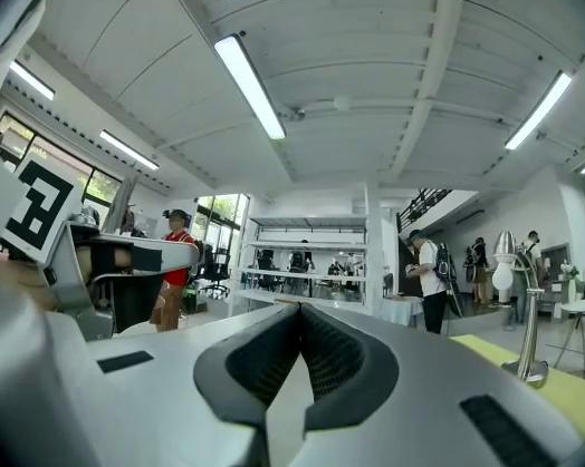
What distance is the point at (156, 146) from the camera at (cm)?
230.6 centimetres

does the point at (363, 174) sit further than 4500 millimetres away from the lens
No

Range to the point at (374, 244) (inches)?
96.5 inches

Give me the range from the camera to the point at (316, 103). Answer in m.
1.648 metres

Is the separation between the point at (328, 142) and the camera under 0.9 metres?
No

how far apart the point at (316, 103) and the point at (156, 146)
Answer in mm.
2759 millimetres

